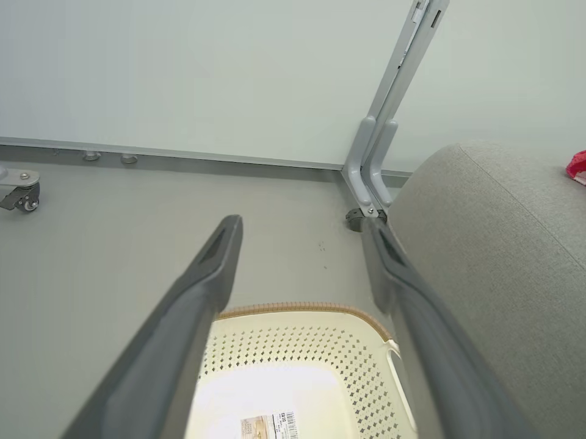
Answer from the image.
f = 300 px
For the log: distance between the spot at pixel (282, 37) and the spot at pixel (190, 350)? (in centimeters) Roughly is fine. 66 cm
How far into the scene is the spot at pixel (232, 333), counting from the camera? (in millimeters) 408 mm
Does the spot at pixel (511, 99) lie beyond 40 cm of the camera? Yes
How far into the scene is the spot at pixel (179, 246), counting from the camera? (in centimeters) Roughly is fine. 62 cm
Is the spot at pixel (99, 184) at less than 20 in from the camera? No
